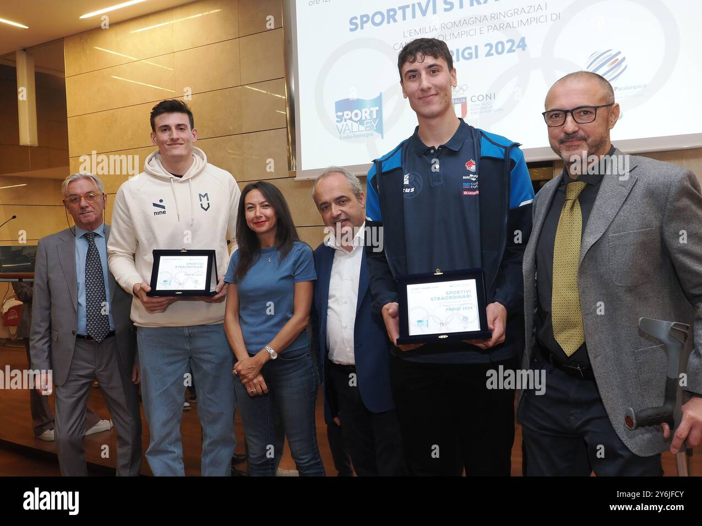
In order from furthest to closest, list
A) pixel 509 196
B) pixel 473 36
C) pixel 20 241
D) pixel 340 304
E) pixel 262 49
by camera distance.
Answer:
1. pixel 20 241
2. pixel 262 49
3. pixel 473 36
4. pixel 340 304
5. pixel 509 196

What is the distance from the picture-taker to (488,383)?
1633mm

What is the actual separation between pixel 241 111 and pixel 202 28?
3.50 ft

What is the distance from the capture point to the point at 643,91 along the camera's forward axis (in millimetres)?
3531

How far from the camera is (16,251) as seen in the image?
4221 mm

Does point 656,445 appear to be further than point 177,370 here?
No

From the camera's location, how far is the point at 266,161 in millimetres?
5313

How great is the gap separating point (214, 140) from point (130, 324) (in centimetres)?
331

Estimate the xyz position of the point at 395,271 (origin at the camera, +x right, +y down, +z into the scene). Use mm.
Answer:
(152, 29, 1765)

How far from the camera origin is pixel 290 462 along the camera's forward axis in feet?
10.1

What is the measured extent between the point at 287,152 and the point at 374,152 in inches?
43.2

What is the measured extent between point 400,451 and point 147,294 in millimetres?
1287

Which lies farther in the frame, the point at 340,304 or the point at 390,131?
the point at 390,131

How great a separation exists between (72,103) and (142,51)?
1364 mm

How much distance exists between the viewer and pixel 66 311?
269 centimetres

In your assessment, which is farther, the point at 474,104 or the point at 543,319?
the point at 474,104

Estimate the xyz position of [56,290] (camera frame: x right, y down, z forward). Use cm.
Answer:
(-154, 15, 270)

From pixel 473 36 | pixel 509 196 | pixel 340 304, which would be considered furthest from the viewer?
pixel 473 36

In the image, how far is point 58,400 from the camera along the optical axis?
2.68 m

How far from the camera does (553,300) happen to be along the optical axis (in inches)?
61.0

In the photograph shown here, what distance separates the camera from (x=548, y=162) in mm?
4051

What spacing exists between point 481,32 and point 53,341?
359cm

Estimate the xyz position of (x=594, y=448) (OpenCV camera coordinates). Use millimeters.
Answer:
(701, 535, 1476)
